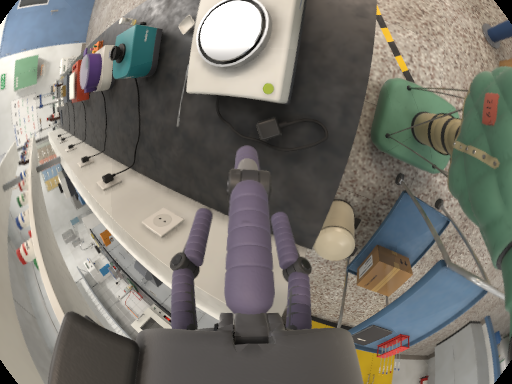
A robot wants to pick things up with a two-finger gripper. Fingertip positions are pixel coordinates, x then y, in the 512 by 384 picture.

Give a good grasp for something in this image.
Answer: [[272, 113], [277, 152]]

